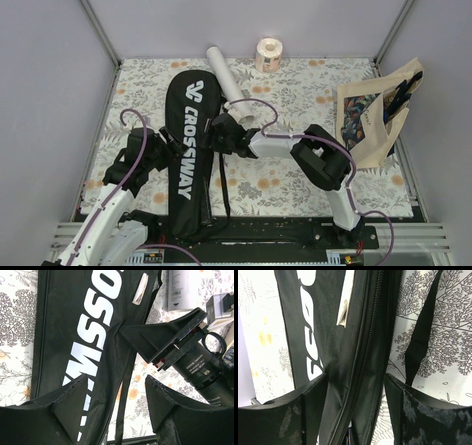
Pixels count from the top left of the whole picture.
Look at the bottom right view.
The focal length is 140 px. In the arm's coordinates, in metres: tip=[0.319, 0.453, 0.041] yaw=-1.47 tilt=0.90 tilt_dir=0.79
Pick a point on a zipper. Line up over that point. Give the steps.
Zipper: pixel (364, 361)
Spot straight below the gripper: (354, 377)
Gap right in the image: about 0.024 m
Gap up in the image: about 0.024 m
Image right, in the arm's axes = (cos(yaw), sin(yaw)) = (cos(-1.47), sin(-1.47)) = (0.101, -0.995)
Image up, in the arm's axes = (-sin(yaw), cos(yaw)) = (0.995, 0.101)
Move = gap right * image right + gap up * image up = 0.024 * (0.101, -0.995) + 0.024 * (0.995, 0.101) = (0.026, -0.021) m
Target = tip + move = (0.319, 0.453) + (0.026, -0.021) = (0.345, 0.432) m
Distance to move = sqrt(0.026^2 + (-0.021)^2) = 0.033 m
Lined up already (within 0.02 m)? 0.033 >= 0.02, so no
